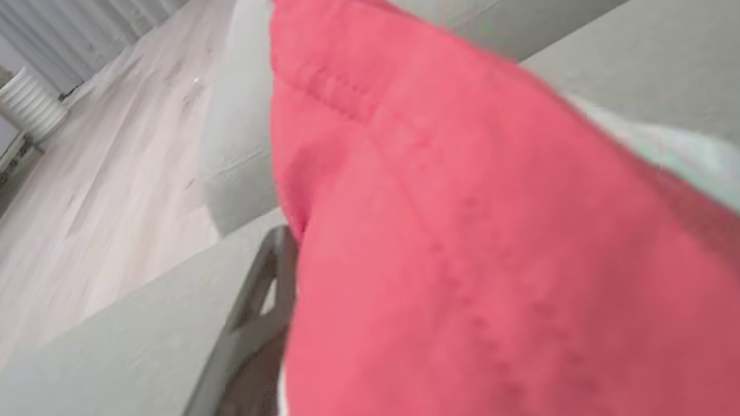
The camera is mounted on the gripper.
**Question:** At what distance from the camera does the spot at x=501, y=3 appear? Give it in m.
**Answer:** 0.470m

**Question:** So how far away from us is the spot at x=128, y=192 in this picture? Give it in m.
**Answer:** 1.662m

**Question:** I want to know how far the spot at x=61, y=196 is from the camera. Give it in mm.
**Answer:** 2042mm

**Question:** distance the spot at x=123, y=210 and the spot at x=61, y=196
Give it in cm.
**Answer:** 66.6cm

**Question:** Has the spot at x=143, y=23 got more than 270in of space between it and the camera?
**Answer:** no

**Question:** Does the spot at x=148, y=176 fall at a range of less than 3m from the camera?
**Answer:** yes

